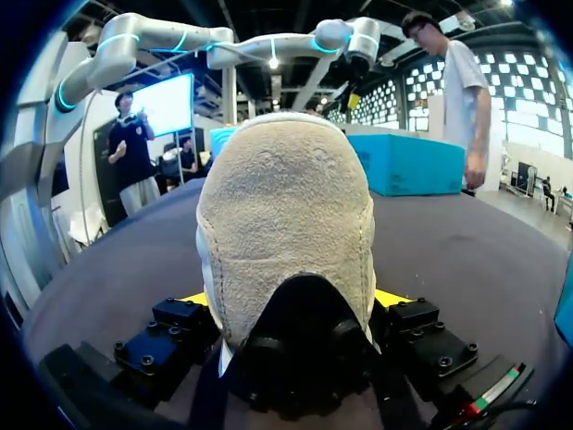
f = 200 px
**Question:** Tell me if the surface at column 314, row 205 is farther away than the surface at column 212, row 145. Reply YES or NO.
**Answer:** NO

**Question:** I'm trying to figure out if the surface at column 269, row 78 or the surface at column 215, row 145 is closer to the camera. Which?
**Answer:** surface at column 215, row 145

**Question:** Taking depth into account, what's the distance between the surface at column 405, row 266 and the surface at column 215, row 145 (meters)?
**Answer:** 3.407

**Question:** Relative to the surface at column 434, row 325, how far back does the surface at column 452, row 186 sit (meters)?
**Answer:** 0.332

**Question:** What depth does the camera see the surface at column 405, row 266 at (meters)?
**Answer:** 0.164

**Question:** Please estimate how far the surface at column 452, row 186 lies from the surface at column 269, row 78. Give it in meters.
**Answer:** 6.722

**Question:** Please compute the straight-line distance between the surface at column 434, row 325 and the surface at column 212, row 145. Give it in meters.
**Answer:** 3.509

